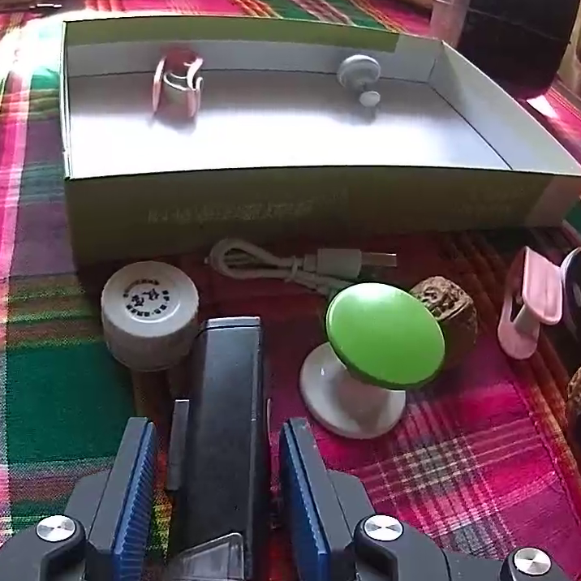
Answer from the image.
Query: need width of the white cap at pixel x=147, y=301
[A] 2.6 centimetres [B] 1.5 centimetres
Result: [A] 2.6 centimetres
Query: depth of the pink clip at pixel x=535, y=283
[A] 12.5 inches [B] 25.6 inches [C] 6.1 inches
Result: [C] 6.1 inches
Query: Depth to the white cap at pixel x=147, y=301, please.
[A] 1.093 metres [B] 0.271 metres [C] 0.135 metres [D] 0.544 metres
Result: [C] 0.135 metres
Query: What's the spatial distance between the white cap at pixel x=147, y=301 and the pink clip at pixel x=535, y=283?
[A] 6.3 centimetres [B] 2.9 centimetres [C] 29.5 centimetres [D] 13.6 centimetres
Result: [D] 13.6 centimetres
